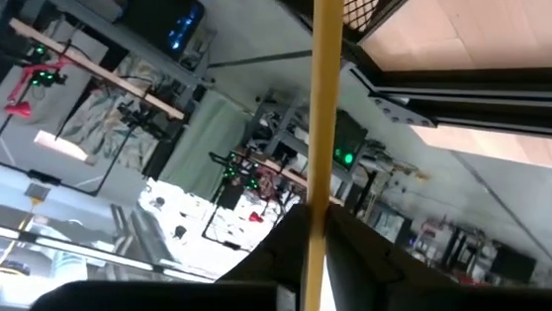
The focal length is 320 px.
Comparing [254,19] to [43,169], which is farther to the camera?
[43,169]

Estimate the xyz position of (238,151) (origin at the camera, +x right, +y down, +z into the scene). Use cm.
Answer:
(-40.8, -4.7, 358.6)

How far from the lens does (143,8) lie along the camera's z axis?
8.217 feet

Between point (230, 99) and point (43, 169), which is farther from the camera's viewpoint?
point (230, 99)

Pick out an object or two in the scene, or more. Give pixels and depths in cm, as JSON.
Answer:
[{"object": "yellow pencil", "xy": [324, 101], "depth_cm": 8.2}]

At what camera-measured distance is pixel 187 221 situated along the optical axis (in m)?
3.99

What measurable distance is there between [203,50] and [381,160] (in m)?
2.22

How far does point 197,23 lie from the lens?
2637 mm

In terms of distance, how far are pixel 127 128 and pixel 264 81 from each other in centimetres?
155.7

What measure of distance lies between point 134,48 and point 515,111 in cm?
298.7

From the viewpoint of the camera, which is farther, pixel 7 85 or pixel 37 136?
pixel 37 136

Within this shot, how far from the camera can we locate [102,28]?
8.824 ft

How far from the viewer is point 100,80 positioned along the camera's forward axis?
3121 millimetres

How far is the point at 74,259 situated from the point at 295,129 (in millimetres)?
2781

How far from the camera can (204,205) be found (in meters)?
4.03

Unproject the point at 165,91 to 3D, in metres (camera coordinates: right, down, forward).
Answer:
(-1.086, -0.628, 3.220)

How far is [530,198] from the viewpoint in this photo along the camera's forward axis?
2.53m

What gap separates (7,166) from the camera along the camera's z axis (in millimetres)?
3389
